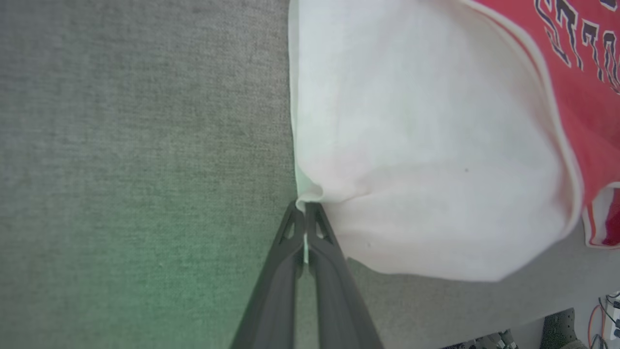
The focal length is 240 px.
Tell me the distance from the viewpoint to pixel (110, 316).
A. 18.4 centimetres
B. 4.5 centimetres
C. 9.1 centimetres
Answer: C
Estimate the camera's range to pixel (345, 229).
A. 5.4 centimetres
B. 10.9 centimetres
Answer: B
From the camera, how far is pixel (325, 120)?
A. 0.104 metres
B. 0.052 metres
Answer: A
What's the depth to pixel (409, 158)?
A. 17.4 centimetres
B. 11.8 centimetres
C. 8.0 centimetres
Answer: B
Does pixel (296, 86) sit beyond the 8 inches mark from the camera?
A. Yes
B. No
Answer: B
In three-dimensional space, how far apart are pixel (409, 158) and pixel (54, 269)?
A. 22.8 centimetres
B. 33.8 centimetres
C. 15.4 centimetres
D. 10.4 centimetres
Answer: C
